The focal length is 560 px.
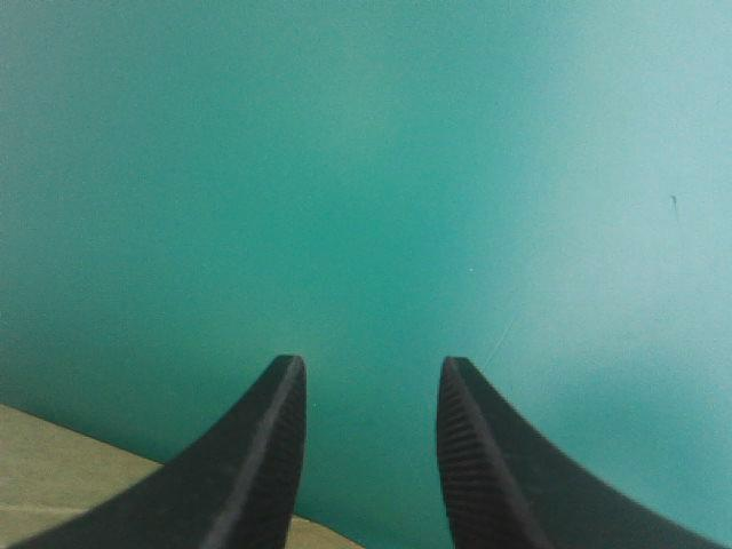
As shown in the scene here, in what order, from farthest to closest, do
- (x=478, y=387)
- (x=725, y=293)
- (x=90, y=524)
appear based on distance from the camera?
(x=725, y=293)
(x=478, y=387)
(x=90, y=524)

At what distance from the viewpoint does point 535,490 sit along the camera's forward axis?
7.3 cm

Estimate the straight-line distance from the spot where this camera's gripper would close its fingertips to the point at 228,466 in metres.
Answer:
0.049

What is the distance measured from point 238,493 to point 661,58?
277 mm

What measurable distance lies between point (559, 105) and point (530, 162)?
32mm

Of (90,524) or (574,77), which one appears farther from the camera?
(574,77)

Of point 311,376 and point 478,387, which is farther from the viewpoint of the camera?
point 311,376

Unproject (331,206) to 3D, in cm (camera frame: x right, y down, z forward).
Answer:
(-2.0, -2.5, 33.5)

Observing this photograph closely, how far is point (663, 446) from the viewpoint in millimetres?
237

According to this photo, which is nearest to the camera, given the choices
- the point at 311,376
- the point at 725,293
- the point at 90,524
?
the point at 90,524

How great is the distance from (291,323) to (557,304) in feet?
0.491

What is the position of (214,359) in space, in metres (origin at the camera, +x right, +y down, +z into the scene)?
(-0.092, 0.069, 0.348)

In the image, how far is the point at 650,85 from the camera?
26.8cm

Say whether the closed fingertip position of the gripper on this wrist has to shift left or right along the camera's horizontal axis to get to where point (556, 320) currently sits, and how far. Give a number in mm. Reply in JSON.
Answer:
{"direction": "right", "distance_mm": 88}

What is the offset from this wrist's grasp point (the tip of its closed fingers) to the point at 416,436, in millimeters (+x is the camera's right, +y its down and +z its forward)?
(25, 62, 162)

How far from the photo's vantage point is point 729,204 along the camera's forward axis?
0.801 feet

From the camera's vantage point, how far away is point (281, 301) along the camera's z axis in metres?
0.337

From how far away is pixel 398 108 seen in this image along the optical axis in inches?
12.91

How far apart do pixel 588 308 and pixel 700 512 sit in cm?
9.1

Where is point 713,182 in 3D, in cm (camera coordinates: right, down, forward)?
(15.2, -2.9, 24.9)

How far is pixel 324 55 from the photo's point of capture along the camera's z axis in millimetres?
360

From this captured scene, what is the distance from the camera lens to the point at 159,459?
1.153 ft

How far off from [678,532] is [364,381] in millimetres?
245

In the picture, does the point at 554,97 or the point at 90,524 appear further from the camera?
the point at 554,97

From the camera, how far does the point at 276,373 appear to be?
0.353 ft

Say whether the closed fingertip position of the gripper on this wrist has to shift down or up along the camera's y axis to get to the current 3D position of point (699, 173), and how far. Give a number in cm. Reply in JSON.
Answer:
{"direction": "up", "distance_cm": 6.5}

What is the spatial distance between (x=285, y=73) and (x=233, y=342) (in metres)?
0.176
